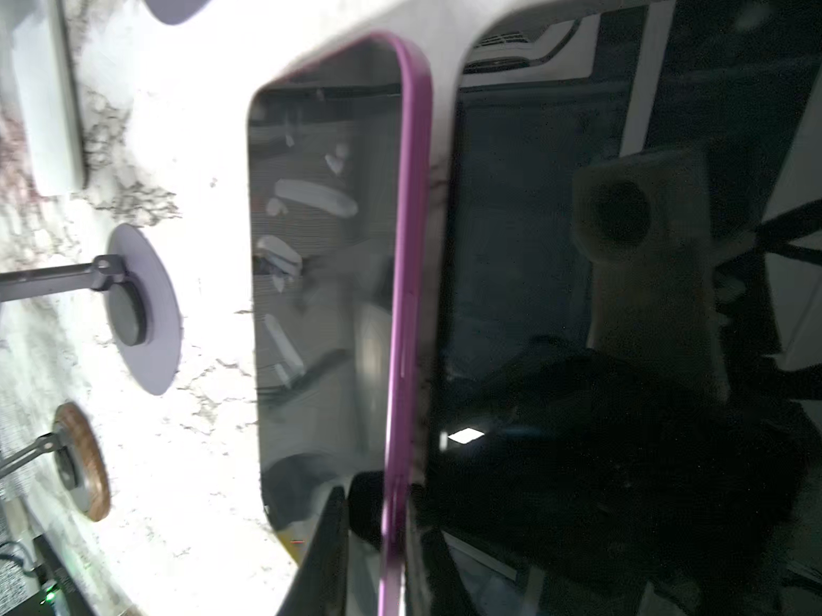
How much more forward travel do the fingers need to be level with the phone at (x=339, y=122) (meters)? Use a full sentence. The axial distance from the jaws to the phone at (x=339, y=122) is 0.033 m.
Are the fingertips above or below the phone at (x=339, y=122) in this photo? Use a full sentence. The fingertips appear below the phone at (x=339, y=122) in the photo.
